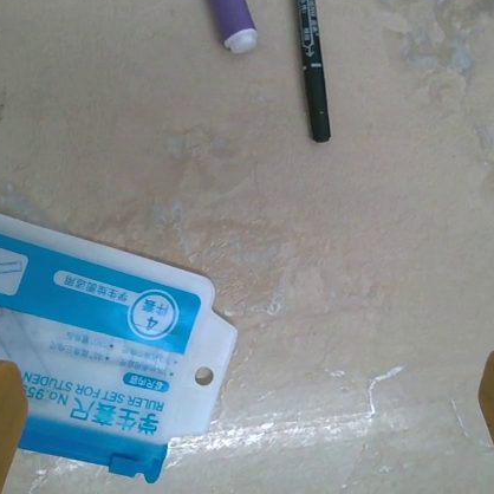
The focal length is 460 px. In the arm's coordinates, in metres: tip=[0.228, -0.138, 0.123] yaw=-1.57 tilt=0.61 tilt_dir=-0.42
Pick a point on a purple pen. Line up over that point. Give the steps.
Purple pen: at (233, 18)
Spot straight below the gripper: (184, 314)
Error right in the picture: about 0.018 m
Error up in the picture: about 0.127 m
Picture right, in the arm's axes = (cos(yaw), sin(yaw)) = (cos(-1.57), sin(-1.57)) = (0.001, -1.000)
Picture up, in the arm's axes = (-sin(yaw), cos(yaw)) = (1.000, 0.001)
Move = error right * picture right + error up * picture up = 0.018 * (0.001, -1.000) + 0.127 * (1.000, 0.001) = (0.127, -0.018) m
Target = tip + move = (0.228, -0.138) + (0.127, -0.018) = (0.355, -0.156) m
Length of the move = sqrt(0.127^2 + (-0.018)^2) = 0.128 m
Lined up before moving (within 0.02 m)? 0.128 >= 0.02, so no
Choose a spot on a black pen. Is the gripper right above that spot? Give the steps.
Black pen: at (314, 98)
Spot straight below the gripper: (184, 314)
Error right in the picture: about 0.058 m
Error up in the picture: about 0.096 m
Picture right, in the arm's axes = (cos(yaw), sin(yaw)) = (cos(-1.57), sin(-1.57)) = (0.001, -1.000)
Picture up, in the arm's axes = (-sin(yaw), cos(yaw)) = (1.000, 0.001)
Move = error right * picture right + error up * picture up = 0.058 * (0.001, -1.000) + 0.096 * (1.000, 0.001) = (0.096, -0.058) m
Target = tip + move = (0.228, -0.138) + (0.096, -0.058) = (0.324, -0.196) m
Length of the move = sqrt(0.096^2 + (-0.058)^2) = 0.112 m
Lined up (within 0.02 m)? 0.112 >= 0.02, so no
